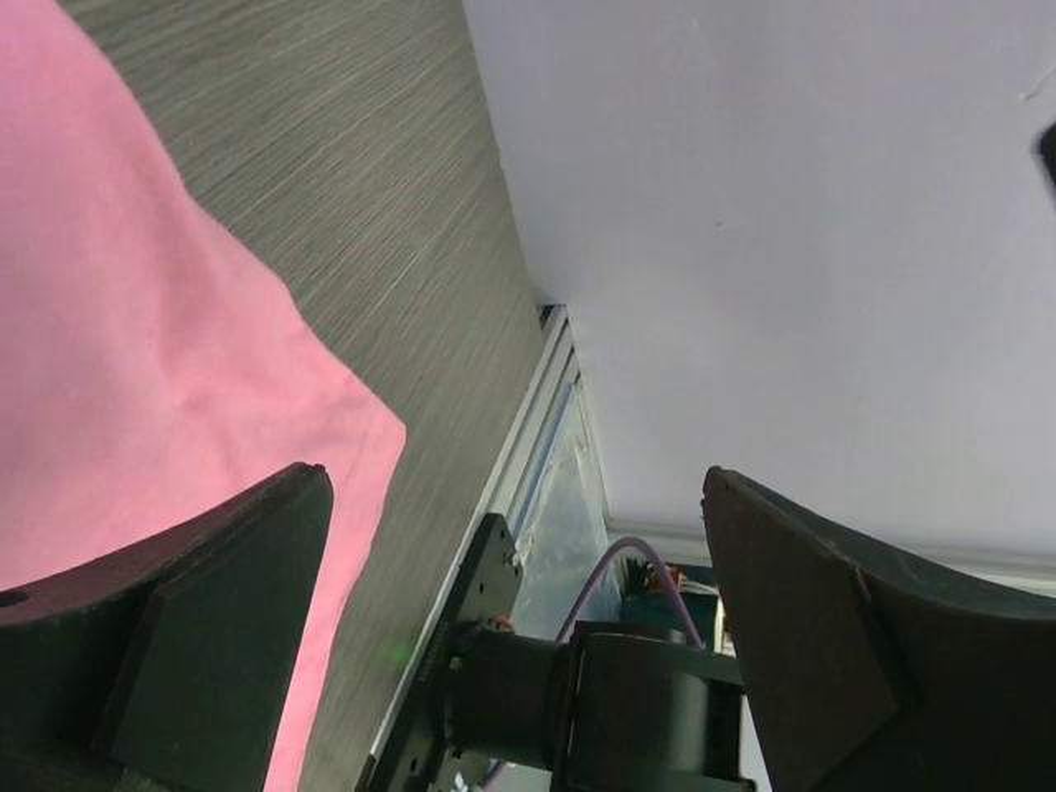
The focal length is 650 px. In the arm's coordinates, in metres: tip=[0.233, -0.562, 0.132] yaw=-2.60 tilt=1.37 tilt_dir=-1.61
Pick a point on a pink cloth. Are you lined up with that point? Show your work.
Pink cloth: at (167, 378)
Where the gripper would land if lowered vertically: (161, 473)
Gap right in the image ≈ -0.001 m
Gap up in the image ≈ 0.027 m
Image right, in the arm's axes = (cos(yaw), sin(yaw)) = (cos(-2.60), sin(-2.60)) = (-0.857, -0.516)
Image up, in the arm's axes = (-sin(yaw), cos(yaw)) = (0.516, -0.857)
Move = gap right * image right + gap up * image up = -0.001 * (-0.857, -0.516) + 0.027 * (0.516, -0.857) = (0.015, -0.023) m
New position = tip + move = (0.233, -0.562) + (0.015, -0.023) = (0.248, -0.585) m
Distance to move = sqrt(0.015^2 + (-0.023)^2) = 0.027 m
Lined up (within 0.02 m)? 0.027 >= 0.02, so no
